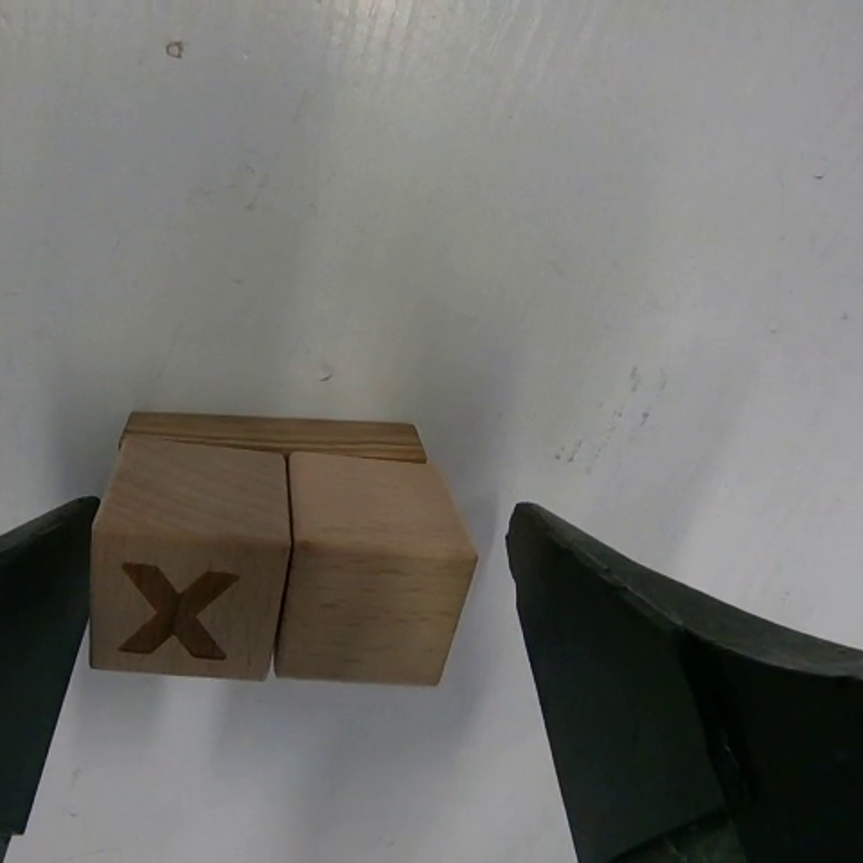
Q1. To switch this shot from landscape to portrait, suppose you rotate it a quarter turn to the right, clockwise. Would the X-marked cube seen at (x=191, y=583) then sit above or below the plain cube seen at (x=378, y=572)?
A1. Above.

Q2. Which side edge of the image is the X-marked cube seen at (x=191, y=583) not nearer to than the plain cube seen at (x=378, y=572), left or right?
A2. Right.

